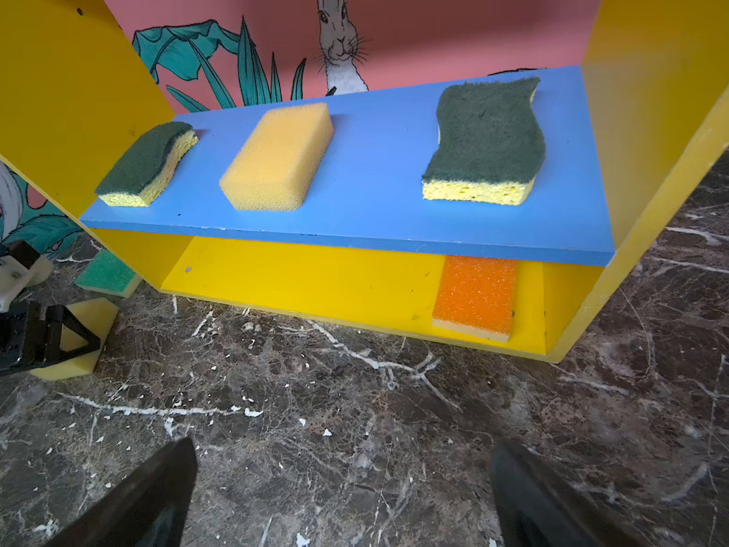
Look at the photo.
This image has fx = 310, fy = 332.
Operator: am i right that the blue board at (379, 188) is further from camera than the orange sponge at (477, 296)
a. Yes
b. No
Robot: b. No
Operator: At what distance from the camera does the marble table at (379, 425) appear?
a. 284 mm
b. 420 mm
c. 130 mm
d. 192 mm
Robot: a. 284 mm
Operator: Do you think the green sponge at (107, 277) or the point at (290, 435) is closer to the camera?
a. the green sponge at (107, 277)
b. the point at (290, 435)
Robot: b. the point at (290, 435)
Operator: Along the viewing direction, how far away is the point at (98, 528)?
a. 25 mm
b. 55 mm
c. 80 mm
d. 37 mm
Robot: b. 55 mm
